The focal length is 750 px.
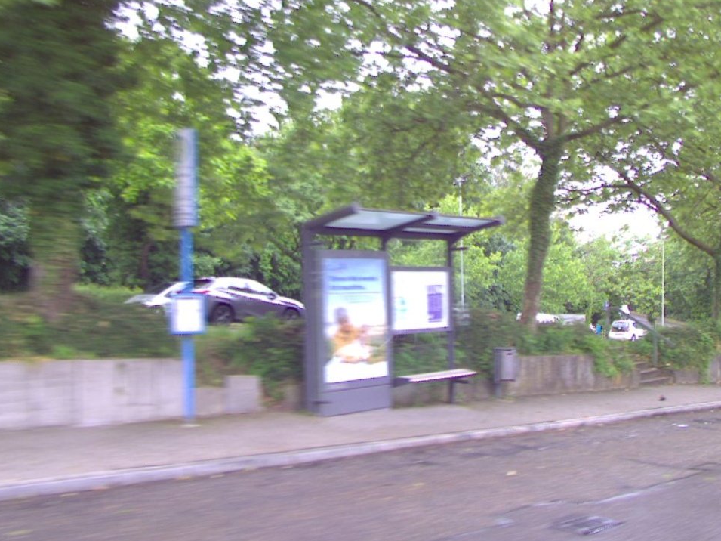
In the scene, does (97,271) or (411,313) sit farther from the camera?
(97,271)

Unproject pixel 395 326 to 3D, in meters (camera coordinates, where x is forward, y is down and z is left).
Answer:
(11.67, 0.86, -0.55)

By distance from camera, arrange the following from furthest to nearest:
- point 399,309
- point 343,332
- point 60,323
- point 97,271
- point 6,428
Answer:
point 97,271
point 399,309
point 343,332
point 60,323
point 6,428

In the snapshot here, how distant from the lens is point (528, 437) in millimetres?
10235

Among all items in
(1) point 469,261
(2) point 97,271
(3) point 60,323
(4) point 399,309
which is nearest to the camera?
(3) point 60,323

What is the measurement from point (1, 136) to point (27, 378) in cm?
281

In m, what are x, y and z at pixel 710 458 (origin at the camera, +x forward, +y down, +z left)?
(8.87, 2.17, -4.20)

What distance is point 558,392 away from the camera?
1445cm

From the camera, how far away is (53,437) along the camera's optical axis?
802 centimetres

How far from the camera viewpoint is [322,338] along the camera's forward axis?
10.5m

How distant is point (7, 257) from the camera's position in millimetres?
41093

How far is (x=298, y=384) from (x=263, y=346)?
902 mm

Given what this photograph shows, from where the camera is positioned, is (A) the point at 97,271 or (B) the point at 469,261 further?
(B) the point at 469,261

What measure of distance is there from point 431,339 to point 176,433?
243 inches

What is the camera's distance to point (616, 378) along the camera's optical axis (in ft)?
53.4

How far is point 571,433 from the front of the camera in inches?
420

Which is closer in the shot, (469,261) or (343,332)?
(343,332)

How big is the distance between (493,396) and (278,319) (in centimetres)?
418

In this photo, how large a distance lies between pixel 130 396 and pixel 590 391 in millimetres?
9411

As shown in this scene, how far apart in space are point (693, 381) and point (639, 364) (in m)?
2.50

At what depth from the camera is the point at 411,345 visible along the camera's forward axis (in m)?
13.1

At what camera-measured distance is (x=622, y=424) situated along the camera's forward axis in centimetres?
1178

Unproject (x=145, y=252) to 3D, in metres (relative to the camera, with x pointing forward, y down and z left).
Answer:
(27.34, -0.59, 7.80)
